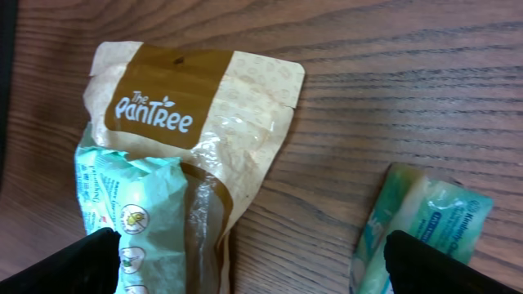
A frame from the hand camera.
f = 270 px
For reaching the tan pouch at (x=197, y=105), does the teal packet at (x=131, y=190) go up or down in the picture?
up
Relative to the teal packet at (x=131, y=190), is the gripper positioned on the left or the right in this image?
right
Is the gripper located right or left of the tan pouch at (x=197, y=105) in the camera view?
right
Would the fingertips undershoot the tan pouch at (x=197, y=105) if the gripper advanced 140 millimetres? Return a boolean.
false
